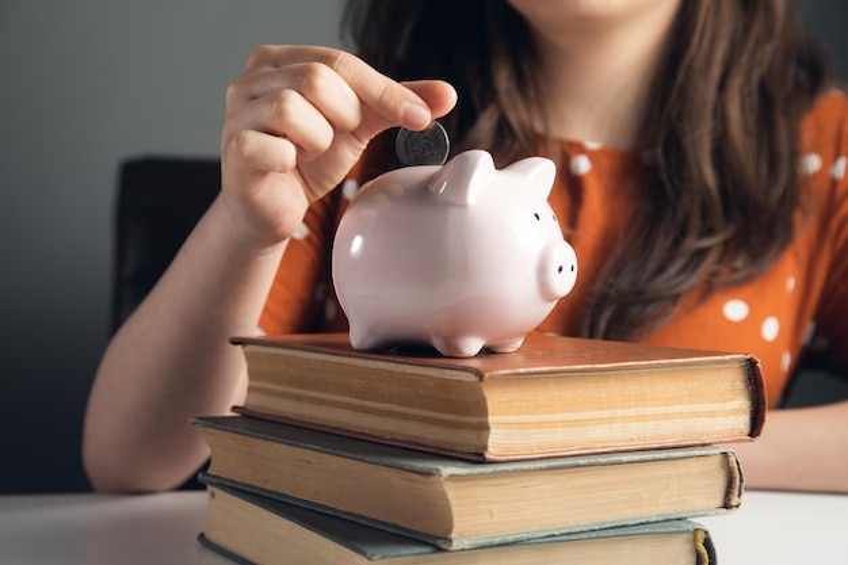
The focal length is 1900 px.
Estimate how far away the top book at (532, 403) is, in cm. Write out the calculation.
Endpoints: (244, 399), (764, 392)
True size ≈ 23.1 cm
Size in pixels = √((764 − 244)² + (399 − 392)²) = 520 px
Distance from the camera = focal length × true size / size in pixels = 1900 × 23.1 / 520 = 84.4 cm
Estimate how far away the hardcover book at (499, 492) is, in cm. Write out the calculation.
Endpoints: (206, 471), (738, 506)
True size ≈ 23.6 cm
Size in pixels = √((738 − 206)² + (506 − 471)²) = 533 px
Distance from the camera = focal length × true size / size in pixels = 1900 × 23.6 / 533 = 84.1 cm
